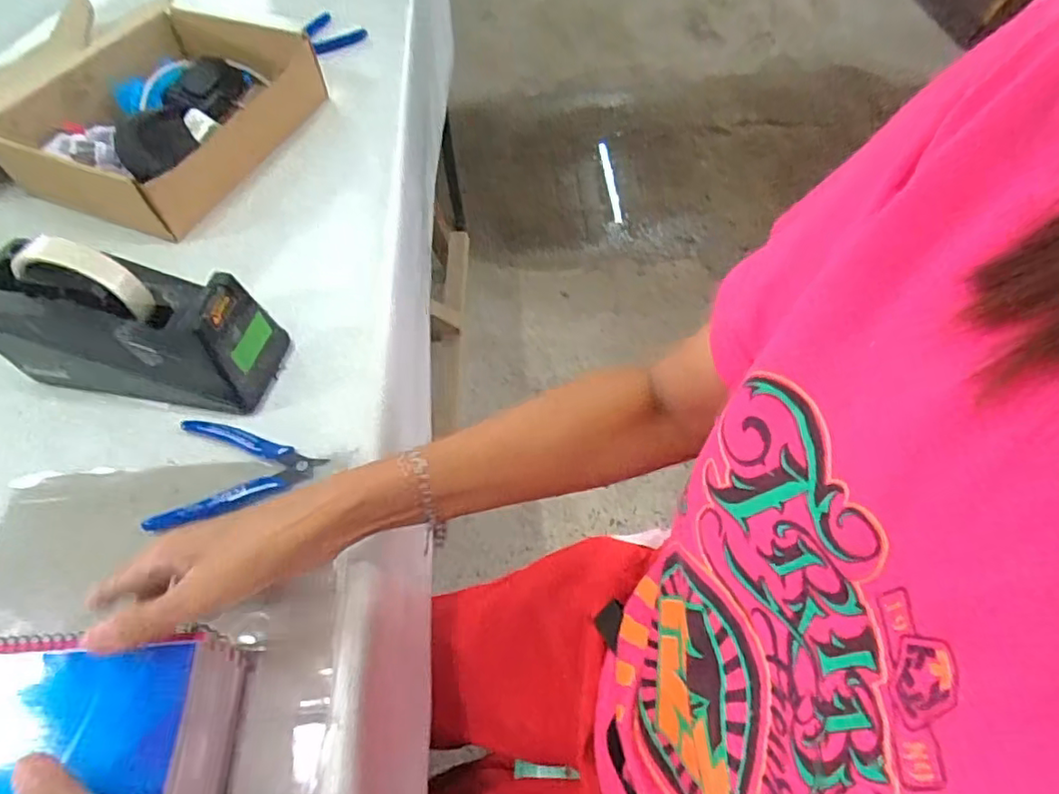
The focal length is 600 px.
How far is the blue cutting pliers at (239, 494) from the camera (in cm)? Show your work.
Edges: (141, 525), (328, 462)
True size parallel to the image plane ~ 14.2 cm
Size in pixels = sqrt((328 - 141)**2 + (525 - 462)**2) = 197 px
Depth = focal length * true size / size in pixels = 600 * 14.2 / 197 = 43.2 cm
